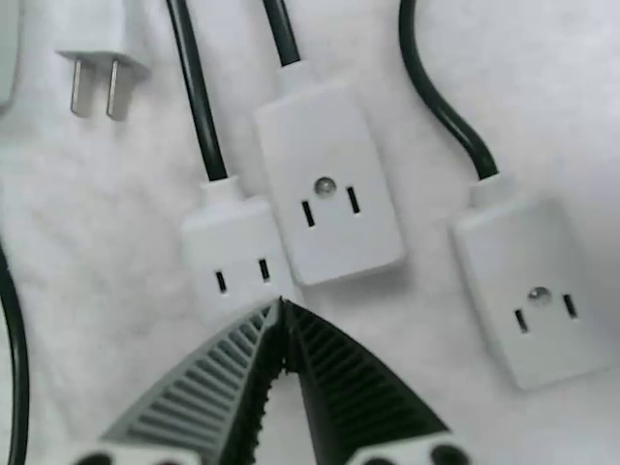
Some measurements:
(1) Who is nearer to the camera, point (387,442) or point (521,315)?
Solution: point (387,442)
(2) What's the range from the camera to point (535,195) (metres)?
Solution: 0.11
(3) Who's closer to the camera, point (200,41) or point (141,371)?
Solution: point (200,41)
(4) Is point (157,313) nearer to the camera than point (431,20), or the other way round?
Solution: point (431,20)
